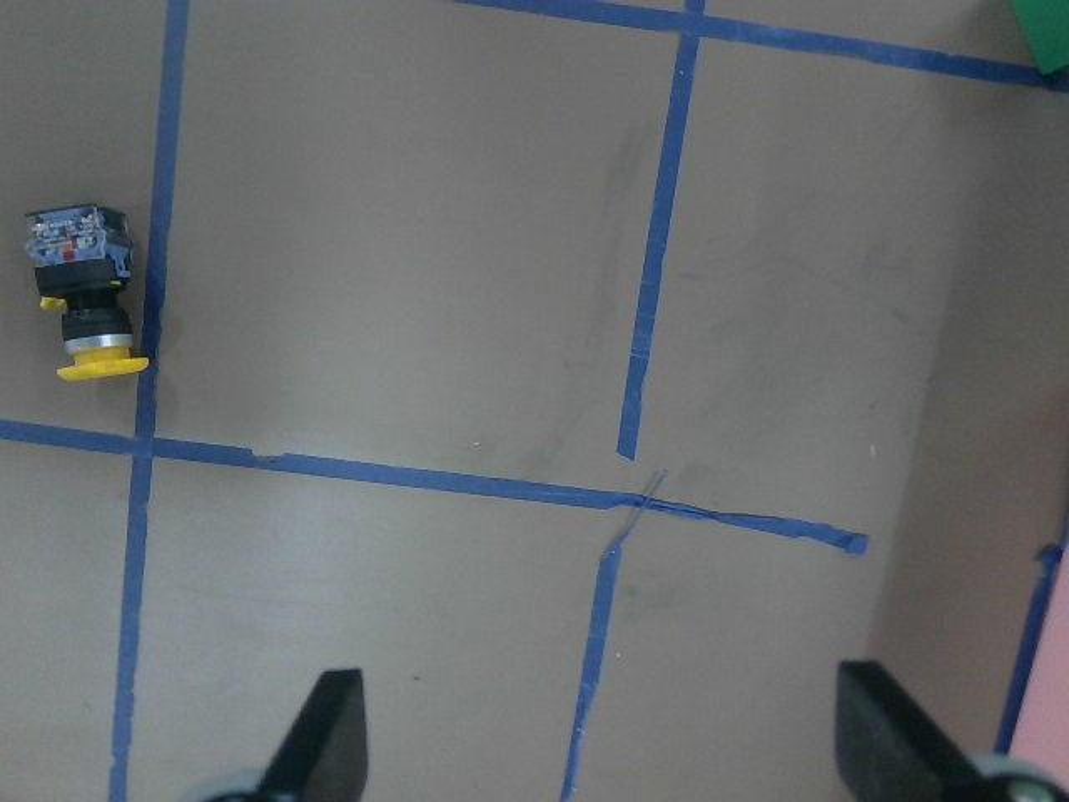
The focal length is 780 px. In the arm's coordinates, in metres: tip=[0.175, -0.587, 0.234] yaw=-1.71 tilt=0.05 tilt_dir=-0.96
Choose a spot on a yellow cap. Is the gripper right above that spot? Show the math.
Yellow cap: pixel (94, 363)
Where the gripper would land: (549, 483)
Gap right in the image: about -0.206 m
Gap up in the image: about 0.068 m
Image right, in the arm's axes = (cos(yaw), sin(yaw)) = (cos(-1.71), sin(-1.71)) = (-0.139, -0.990)
Image up, in the arm's axes = (-sin(yaw), cos(yaw)) = (0.990, -0.139)
Move = gap right * image right + gap up * image up = -0.206 * (-0.139, -0.990) + 0.068 * (0.990, -0.139) = (0.096, 0.194) m
Target = tip + move = (0.175, -0.587) + (0.096, 0.194) = (0.271, -0.393) m
Length of the move = sqrt(0.096^2 + 0.194^2) = 0.216 m
Lined up (within 0.02 m)? 0.216 >= 0.02, so no
